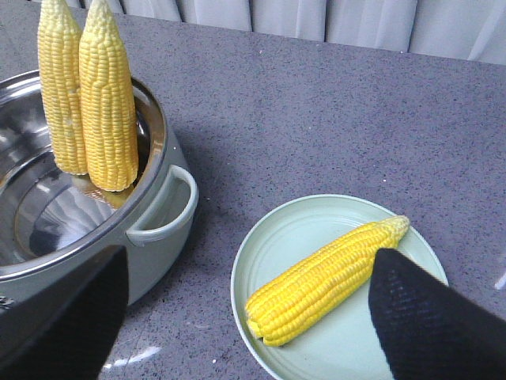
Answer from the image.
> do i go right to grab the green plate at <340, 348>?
Yep.
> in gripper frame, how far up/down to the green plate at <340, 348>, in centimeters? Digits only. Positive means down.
19.4
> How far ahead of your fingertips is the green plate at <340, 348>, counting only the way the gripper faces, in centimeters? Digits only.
16.9
